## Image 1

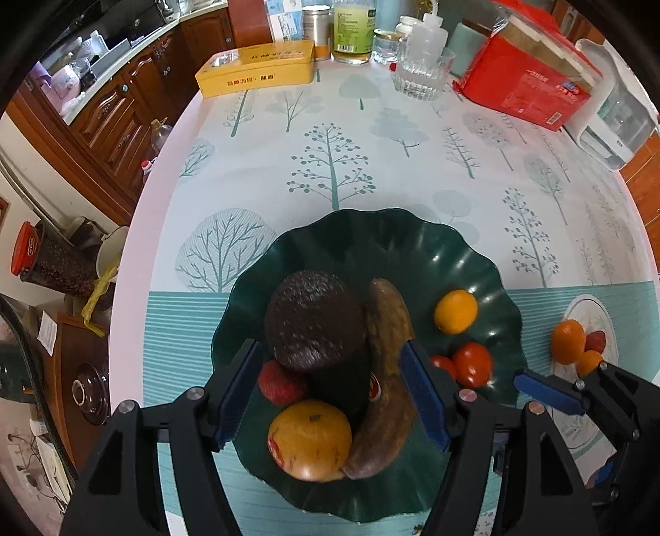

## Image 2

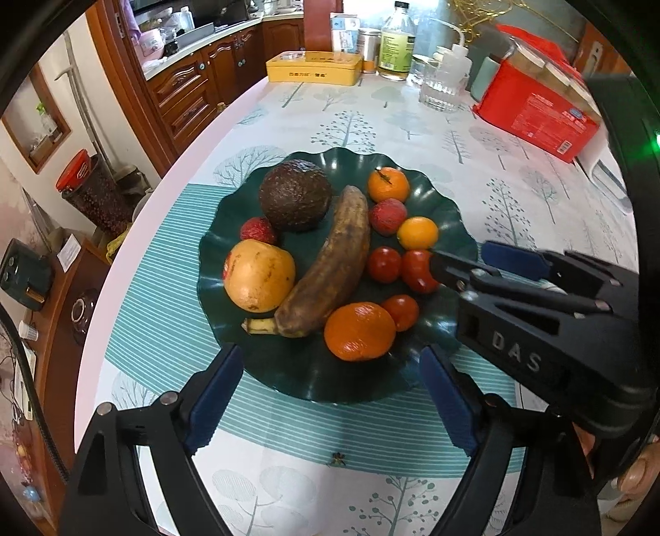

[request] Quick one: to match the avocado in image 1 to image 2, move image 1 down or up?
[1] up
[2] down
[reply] 1
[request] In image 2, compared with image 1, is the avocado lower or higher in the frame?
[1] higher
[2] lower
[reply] 1
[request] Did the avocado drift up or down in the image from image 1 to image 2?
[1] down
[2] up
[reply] 2
